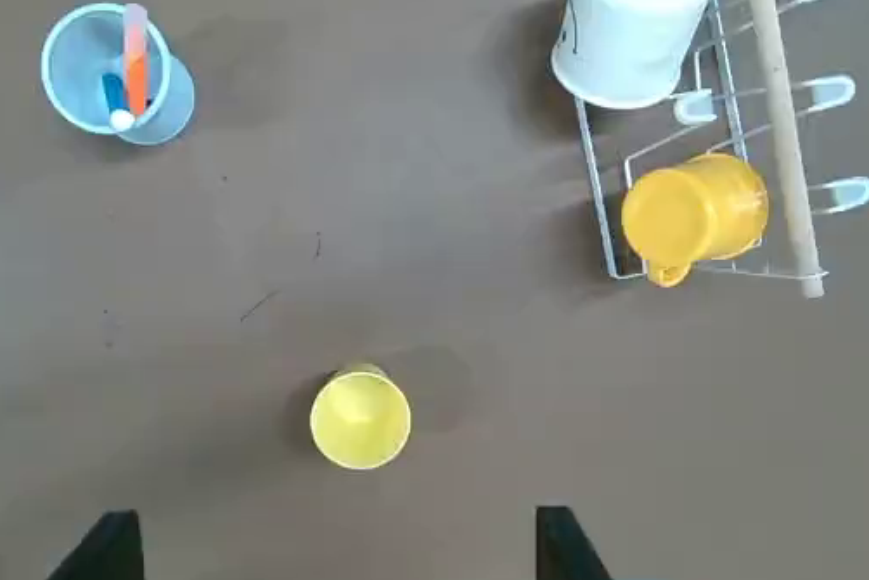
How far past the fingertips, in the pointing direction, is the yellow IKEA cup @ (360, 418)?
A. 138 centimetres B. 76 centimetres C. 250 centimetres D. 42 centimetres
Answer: D
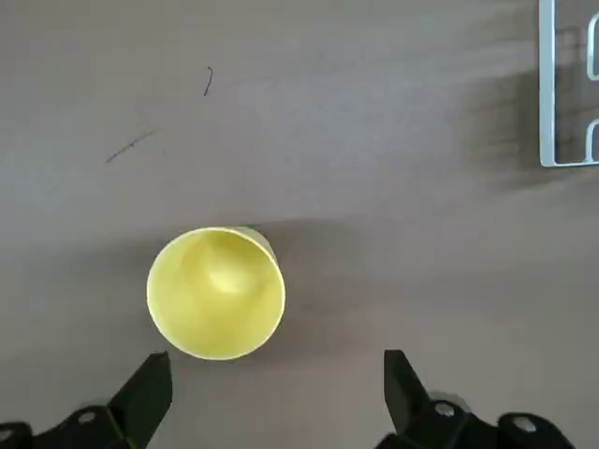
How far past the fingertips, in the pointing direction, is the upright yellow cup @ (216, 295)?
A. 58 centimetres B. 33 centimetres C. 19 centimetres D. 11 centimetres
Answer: D
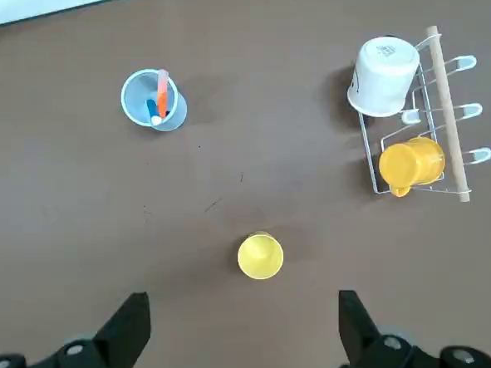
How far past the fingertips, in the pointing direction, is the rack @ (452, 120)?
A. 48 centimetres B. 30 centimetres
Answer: B
